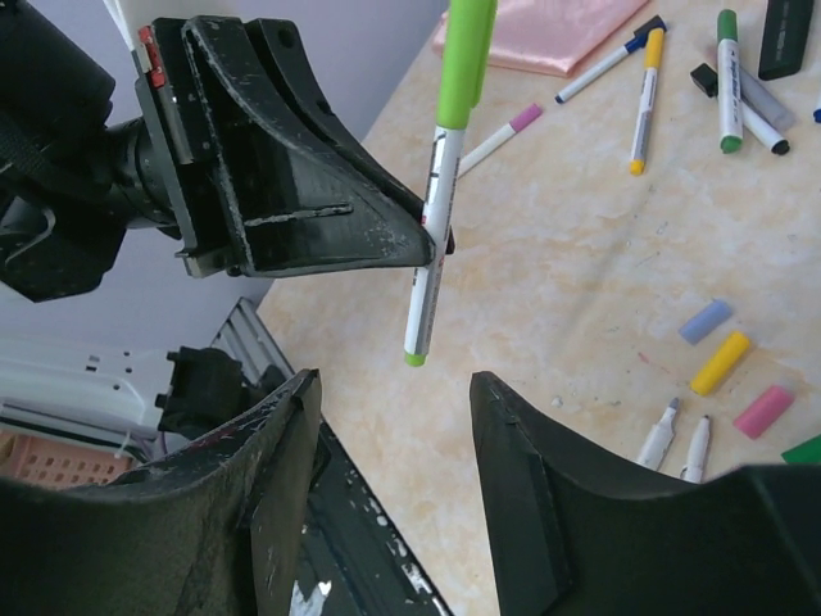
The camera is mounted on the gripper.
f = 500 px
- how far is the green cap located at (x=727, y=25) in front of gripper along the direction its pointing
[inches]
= 12.3
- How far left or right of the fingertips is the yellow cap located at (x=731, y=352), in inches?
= 7.4 right
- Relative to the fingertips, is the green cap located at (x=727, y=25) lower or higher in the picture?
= higher
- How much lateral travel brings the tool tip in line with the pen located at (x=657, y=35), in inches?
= 8.4 right
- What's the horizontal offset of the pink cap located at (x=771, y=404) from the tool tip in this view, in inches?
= 7.8 right
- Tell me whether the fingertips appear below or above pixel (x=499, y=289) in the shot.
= below
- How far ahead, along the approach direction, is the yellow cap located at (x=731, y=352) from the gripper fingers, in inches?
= 3.3
